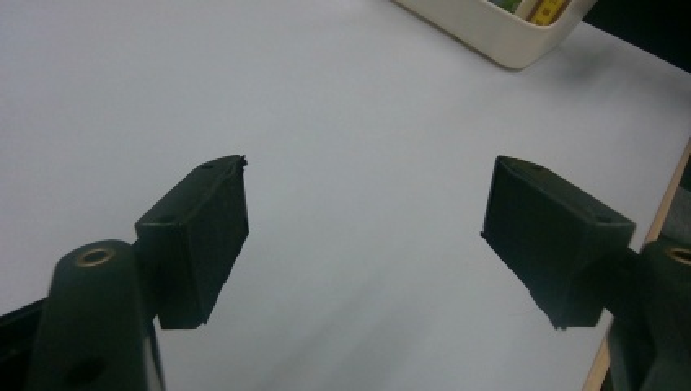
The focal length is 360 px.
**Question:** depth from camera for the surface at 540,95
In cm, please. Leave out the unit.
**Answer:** 34.6

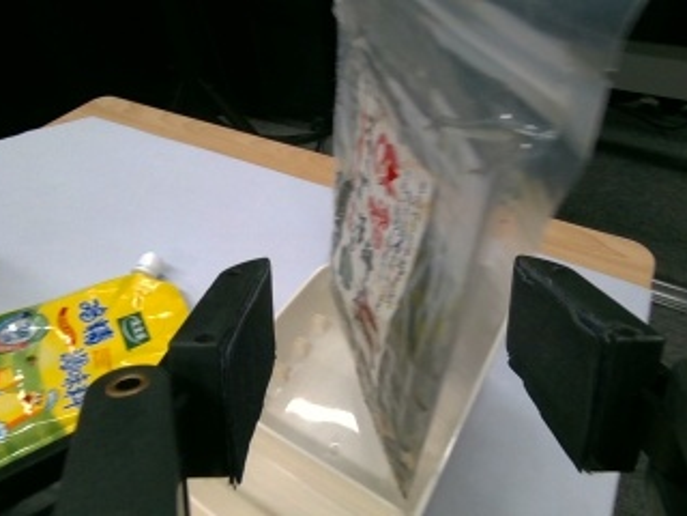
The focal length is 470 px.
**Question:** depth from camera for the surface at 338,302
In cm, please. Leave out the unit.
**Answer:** 28.6

